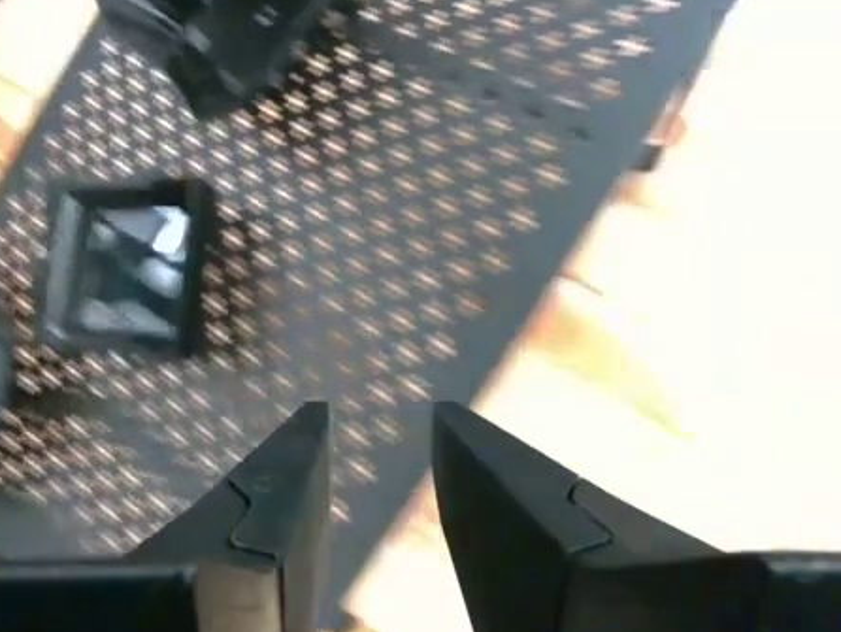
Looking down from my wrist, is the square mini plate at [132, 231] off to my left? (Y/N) Y
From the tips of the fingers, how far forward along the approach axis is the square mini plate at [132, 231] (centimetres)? 12.9 cm
